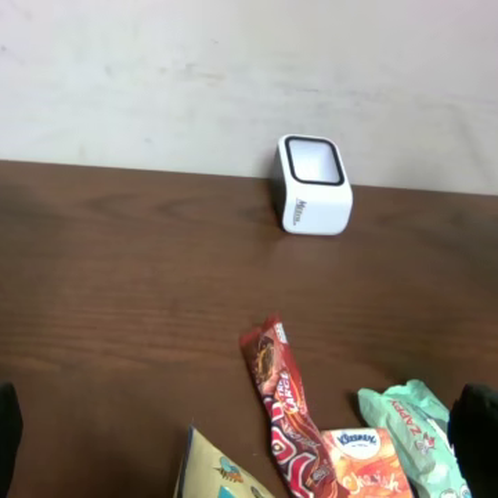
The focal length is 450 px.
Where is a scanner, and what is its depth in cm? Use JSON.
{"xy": [314, 186], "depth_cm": 54.7}
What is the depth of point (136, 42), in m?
0.541
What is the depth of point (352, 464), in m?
0.310
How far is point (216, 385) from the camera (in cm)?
37.4
